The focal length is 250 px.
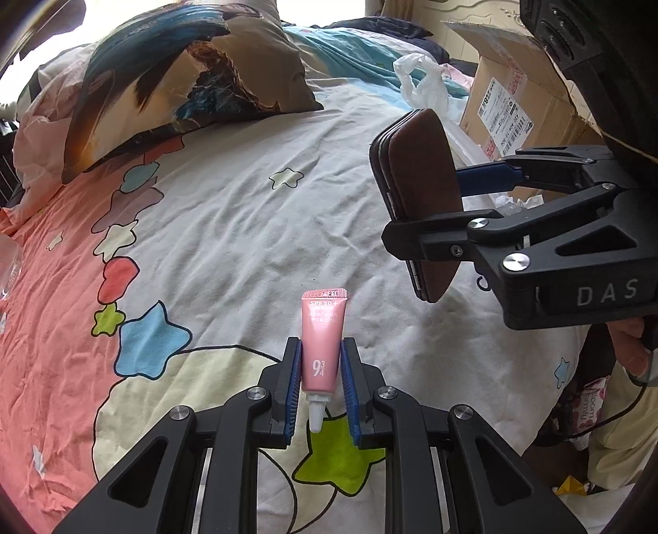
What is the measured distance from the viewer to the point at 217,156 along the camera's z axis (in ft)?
0.816

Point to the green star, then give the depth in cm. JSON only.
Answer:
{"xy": [341, 460], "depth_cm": 11.3}

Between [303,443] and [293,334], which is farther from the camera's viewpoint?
[293,334]

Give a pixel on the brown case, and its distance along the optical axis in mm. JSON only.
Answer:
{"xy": [420, 193], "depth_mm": 101}

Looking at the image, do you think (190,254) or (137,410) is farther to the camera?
(190,254)

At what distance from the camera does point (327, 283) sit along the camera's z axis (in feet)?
0.562

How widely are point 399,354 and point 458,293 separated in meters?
0.071

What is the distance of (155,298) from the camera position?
0.522 ft

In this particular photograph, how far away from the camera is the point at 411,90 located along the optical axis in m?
0.299

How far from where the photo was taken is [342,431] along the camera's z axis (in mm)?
122

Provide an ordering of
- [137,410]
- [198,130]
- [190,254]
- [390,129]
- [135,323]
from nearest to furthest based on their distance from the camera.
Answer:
[390,129] → [137,410] → [135,323] → [190,254] → [198,130]

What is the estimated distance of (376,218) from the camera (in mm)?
200

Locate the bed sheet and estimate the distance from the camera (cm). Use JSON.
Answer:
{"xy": [230, 230], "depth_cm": 19.1}

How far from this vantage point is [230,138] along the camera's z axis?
0.885ft

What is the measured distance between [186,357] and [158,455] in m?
0.099

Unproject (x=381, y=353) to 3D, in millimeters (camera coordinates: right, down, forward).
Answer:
(38, 44, 148)

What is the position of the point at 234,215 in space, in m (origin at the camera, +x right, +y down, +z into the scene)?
(-0.071, -0.056, 0.199)

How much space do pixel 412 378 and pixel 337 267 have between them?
91 millimetres

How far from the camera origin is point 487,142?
0.252m

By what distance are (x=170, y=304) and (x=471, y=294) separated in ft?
0.735
